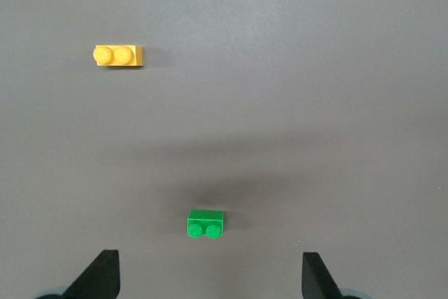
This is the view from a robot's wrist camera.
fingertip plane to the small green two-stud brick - 37cm
